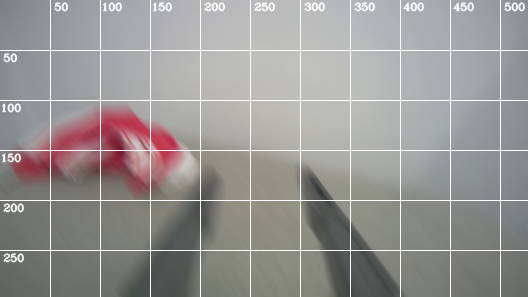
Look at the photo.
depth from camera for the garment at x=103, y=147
27.4 cm
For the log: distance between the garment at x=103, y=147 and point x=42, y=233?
11.9 cm
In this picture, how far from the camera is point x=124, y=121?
31.7 cm
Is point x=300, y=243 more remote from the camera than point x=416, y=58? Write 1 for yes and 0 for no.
0
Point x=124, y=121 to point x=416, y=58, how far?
68.3 cm
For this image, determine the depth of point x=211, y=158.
39.3 cm
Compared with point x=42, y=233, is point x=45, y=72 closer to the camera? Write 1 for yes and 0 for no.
0
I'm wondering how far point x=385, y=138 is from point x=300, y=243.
50.9 cm
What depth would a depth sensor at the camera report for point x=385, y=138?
62.5 cm
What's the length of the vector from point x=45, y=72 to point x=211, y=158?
55.5 cm
